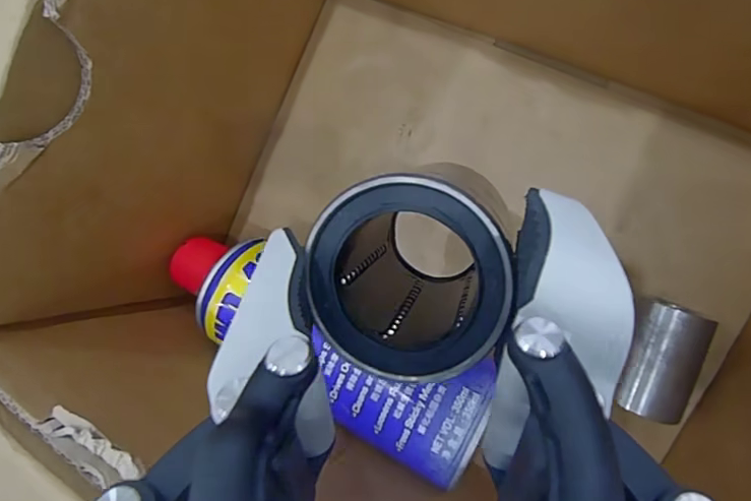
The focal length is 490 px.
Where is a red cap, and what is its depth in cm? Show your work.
Location: (199, 264)
Edge pixels: (177, 286), (209, 238)
Span in the image = √((209 − 177)² + (286 − 238)²) = 58 px
True span ≈ 3.2 cm
Depth = focal length × true span ÷ span in the image = 490 × 3.2 ÷ 58 = 27.0 cm
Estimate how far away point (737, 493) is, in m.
0.168
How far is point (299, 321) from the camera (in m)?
0.098
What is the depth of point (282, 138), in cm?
30.4
